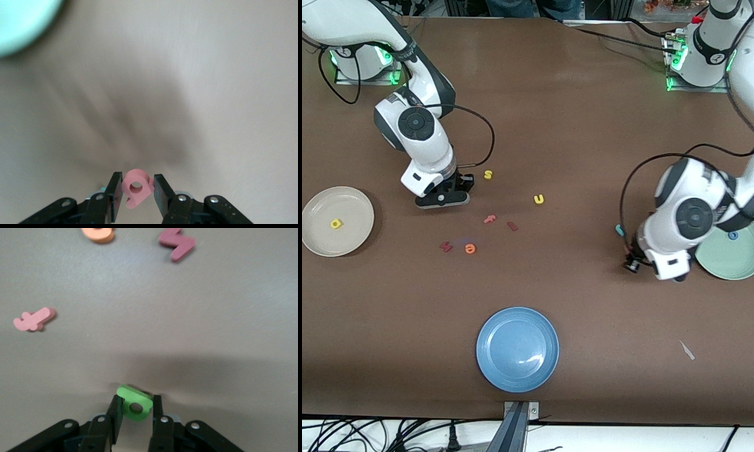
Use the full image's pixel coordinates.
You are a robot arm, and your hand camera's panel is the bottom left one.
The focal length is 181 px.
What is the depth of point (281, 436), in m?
0.169
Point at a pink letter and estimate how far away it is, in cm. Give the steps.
Location: (34, 319)
Edge pixels: (14, 325), (55, 315)
Size in the image = √((55 − 14)² + (325 − 315)²) = 42 px
True size ≈ 3.5 cm
Depth = focal length × true size ÷ size in the image = 181 × 3.5 ÷ 42 = 15.1 cm
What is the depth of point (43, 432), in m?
0.104
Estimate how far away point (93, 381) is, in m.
0.167
